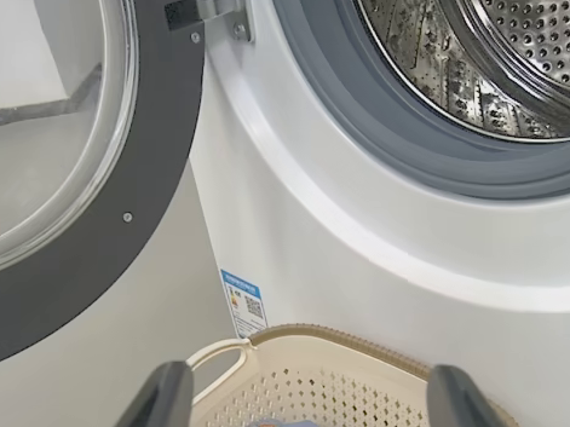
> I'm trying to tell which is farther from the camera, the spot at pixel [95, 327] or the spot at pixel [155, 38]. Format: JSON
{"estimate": "spot at pixel [95, 327]"}
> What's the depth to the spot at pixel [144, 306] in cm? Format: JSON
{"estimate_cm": 85.3}
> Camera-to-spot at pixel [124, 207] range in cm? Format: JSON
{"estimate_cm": 48.3}
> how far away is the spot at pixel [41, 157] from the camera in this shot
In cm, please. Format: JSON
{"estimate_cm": 44.7}
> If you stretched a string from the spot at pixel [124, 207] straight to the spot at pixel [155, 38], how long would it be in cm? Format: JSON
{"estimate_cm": 12.9}
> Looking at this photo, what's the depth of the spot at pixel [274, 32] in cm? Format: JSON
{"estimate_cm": 48.1}
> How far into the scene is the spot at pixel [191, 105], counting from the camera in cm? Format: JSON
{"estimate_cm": 49.9}
